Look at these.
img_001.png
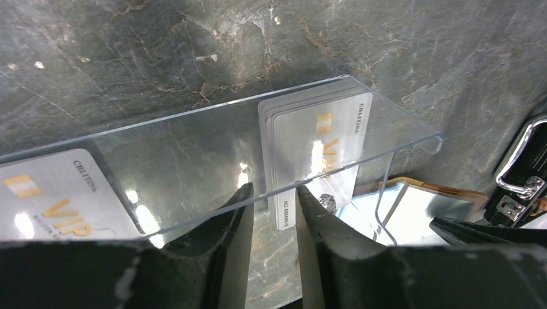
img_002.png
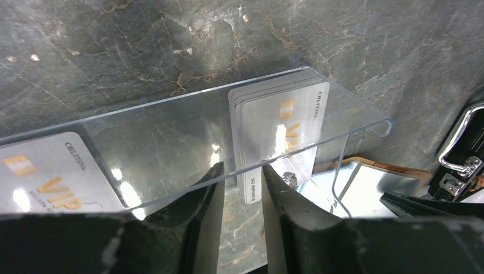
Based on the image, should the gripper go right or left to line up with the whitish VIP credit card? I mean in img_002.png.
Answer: Left
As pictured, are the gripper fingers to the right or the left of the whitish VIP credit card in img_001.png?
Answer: Right
